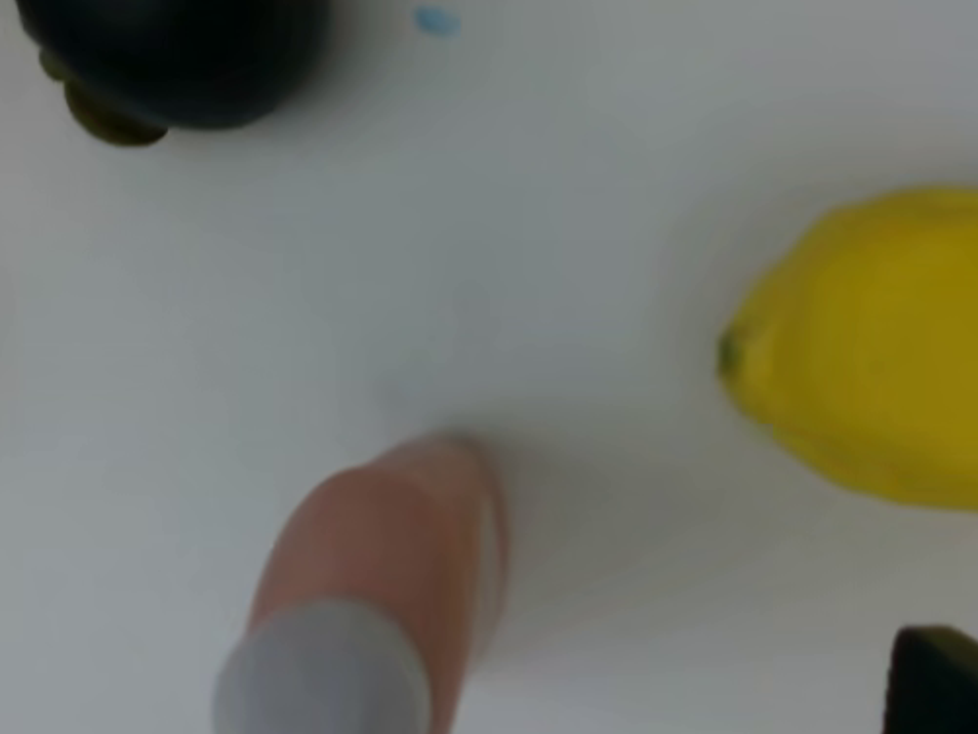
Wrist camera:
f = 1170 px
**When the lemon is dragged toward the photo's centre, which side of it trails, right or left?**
right

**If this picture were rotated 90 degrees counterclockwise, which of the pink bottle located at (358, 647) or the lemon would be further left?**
the lemon

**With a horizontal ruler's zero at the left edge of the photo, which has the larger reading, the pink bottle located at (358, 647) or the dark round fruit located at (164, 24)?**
the pink bottle

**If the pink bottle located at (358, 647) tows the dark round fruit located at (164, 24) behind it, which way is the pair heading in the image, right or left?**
right

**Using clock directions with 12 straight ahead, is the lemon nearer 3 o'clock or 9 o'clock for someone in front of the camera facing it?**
9 o'clock

